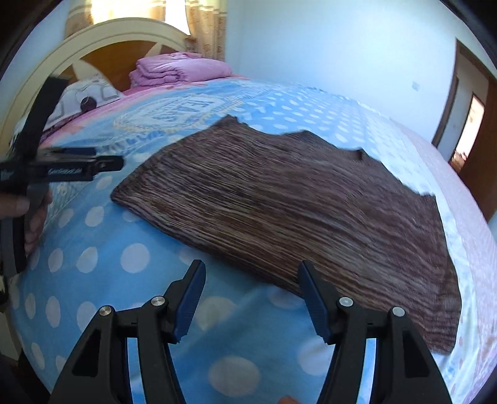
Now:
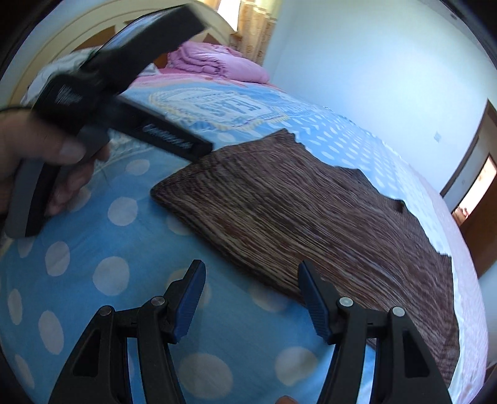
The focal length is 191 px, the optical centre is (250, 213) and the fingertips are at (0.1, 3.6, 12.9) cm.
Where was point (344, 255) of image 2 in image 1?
[270, 209]
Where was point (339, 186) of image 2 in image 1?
[280, 151]
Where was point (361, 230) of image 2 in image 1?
[296, 184]
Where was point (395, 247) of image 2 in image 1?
[343, 193]
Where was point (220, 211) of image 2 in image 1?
[158, 197]
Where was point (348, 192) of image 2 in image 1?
[290, 154]
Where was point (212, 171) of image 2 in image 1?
[154, 169]
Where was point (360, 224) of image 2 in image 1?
[295, 179]
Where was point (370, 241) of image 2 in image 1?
[305, 192]
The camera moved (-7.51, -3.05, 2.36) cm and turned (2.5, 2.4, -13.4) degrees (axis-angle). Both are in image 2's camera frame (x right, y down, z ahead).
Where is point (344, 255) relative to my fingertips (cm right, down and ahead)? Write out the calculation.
Same point in image 1: (270, 209)
Lens distortion: too large to triangulate
Depth by eye ≈ 15.8 cm
Right of the camera ≈ 8.7 cm
Down from the camera ≈ 3.8 cm
Offset = (right, down, depth) − fingertips = (8.7, 3.8, 15.8) − (0.1, 3.6, 12.9) = (8.6, 0.2, 2.9) cm
Between the fingers? no
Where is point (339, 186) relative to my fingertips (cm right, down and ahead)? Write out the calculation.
Same point in image 1: (280, 151)
Lens distortion: too large to triangulate
Depth by eye ≈ 24.4 cm
Right of the camera ≈ 12.3 cm
Down from the camera ≈ -3.8 cm
Offset = (right, down, depth) − fingertips = (12.3, -3.8, 24.4) − (0.1, 3.6, 12.9) = (12.2, -7.4, 11.5) cm
Between the fingers? no
